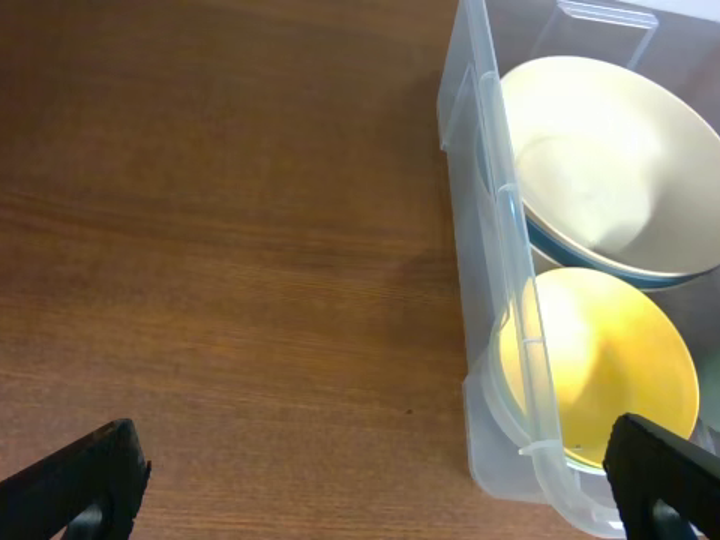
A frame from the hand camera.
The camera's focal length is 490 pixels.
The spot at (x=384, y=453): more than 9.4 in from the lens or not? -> yes
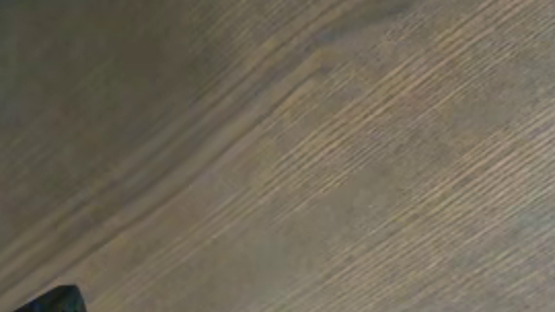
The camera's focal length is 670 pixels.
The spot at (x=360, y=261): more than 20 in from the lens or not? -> no
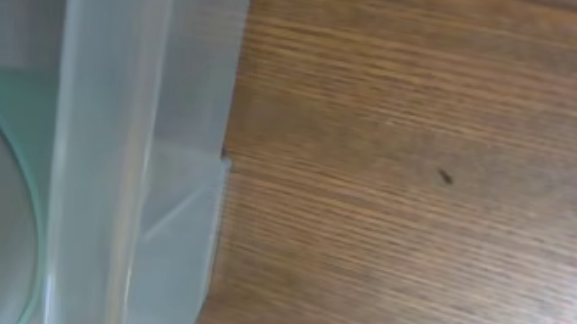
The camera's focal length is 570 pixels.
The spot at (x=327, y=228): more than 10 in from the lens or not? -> no
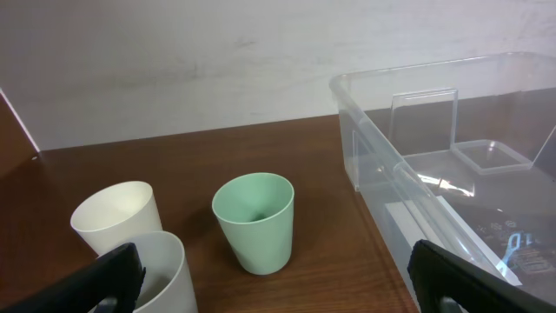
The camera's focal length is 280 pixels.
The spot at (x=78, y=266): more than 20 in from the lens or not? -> no
